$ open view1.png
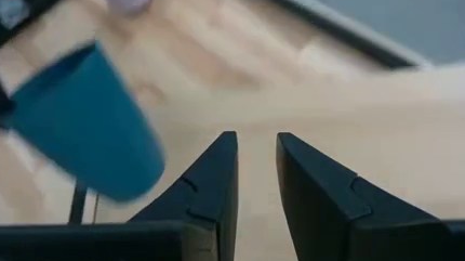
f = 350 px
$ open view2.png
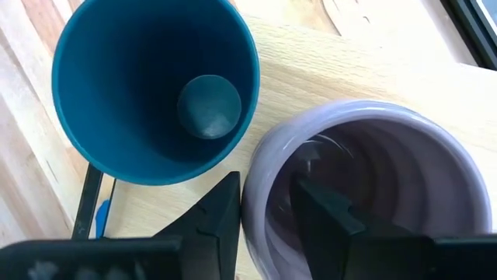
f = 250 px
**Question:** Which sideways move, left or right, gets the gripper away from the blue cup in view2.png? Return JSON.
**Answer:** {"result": "right"}

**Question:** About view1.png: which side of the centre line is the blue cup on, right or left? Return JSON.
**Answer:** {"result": "left"}

